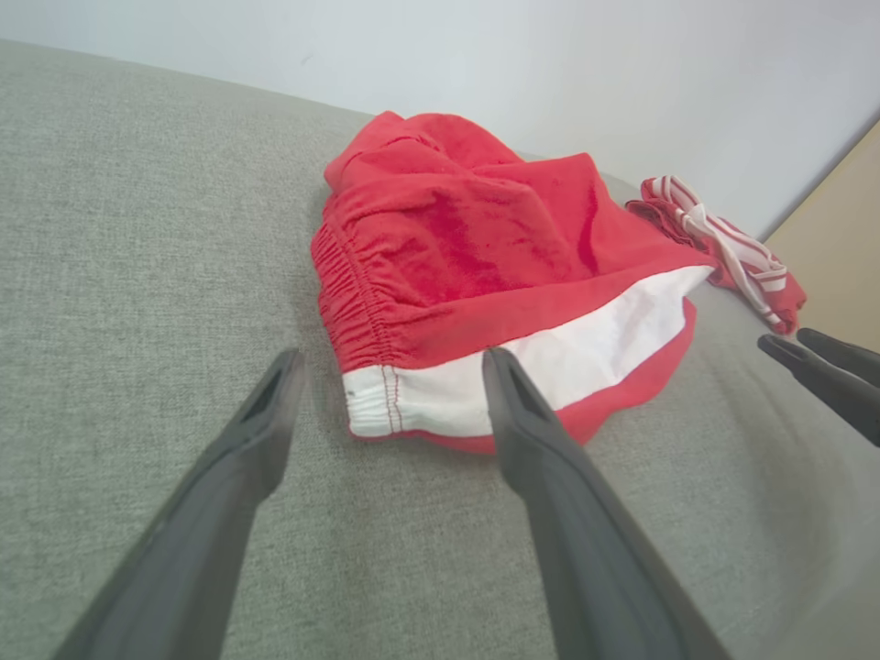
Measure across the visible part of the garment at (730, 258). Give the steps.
Physical size ≈ 18.0 cm
Edge pixels: (640, 187), (797, 311)
Apparent size = sqrt((797 - 640)^2 + (311 - 187)^2) = 200 px
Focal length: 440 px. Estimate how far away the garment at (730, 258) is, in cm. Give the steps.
Depth = focal length * physical size / apparent size = 440 * 18.0 / 200 = 39.6 cm
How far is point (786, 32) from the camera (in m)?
0.715
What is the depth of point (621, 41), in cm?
64.3
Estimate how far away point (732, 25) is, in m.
0.677
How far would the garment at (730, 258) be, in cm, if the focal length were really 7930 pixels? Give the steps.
Depth = focal length * physical size / apparent size = 7930 * 18.0 / 200 = 713.7 cm
